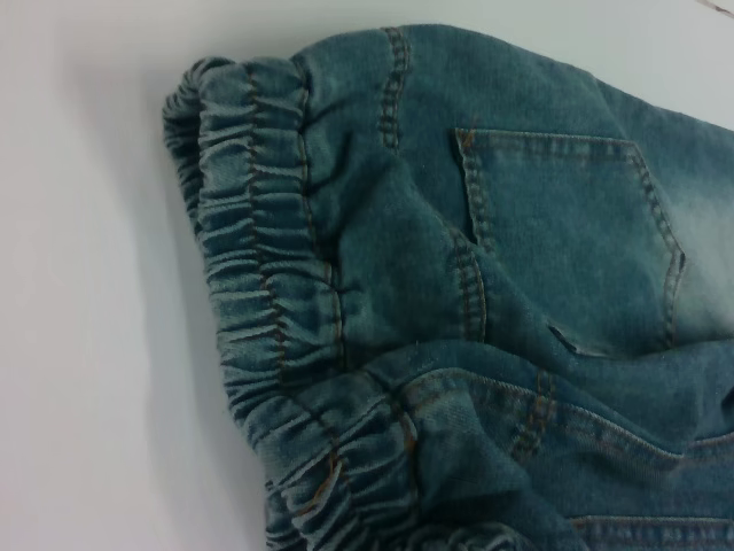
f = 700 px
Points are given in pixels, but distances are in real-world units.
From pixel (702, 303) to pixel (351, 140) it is 19.9 centimetres.
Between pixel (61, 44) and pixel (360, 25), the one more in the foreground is pixel (61, 44).
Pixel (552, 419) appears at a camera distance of 24.9 centimetres.
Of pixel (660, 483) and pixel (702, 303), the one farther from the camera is pixel (702, 303).
